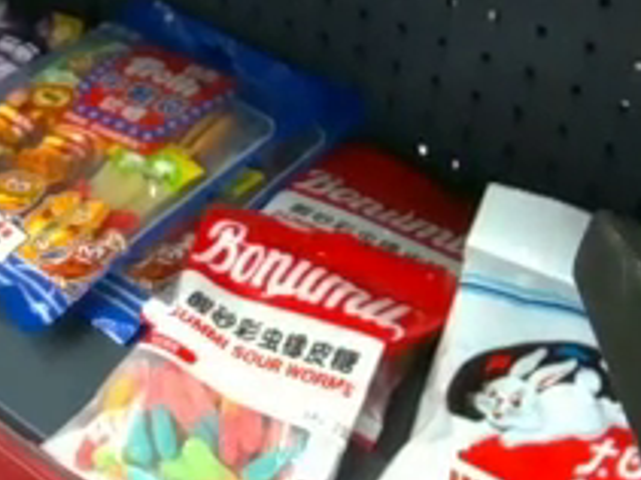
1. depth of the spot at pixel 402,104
~24 in
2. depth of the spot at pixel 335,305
~17 in
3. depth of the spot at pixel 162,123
~22 in
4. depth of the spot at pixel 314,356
~17 in
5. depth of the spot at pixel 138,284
~19 in
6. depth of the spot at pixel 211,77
~23 in
